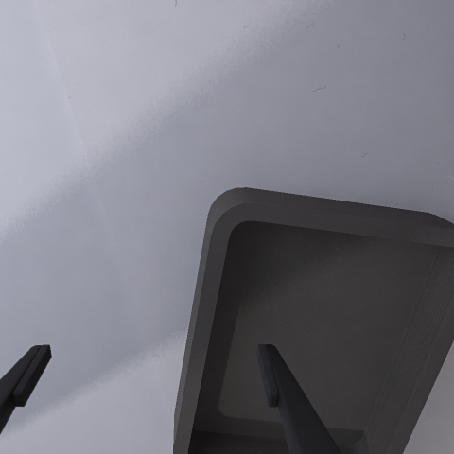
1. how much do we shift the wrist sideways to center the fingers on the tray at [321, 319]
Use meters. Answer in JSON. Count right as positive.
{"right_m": 0.08}
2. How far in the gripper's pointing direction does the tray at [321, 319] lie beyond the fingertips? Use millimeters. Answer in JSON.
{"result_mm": 70}
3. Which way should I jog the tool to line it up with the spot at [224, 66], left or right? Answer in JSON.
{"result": "right"}
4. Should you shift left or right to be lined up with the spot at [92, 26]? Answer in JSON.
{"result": "left"}
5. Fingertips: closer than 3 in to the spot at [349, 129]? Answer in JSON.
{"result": false}
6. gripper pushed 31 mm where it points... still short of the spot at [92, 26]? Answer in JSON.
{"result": true}
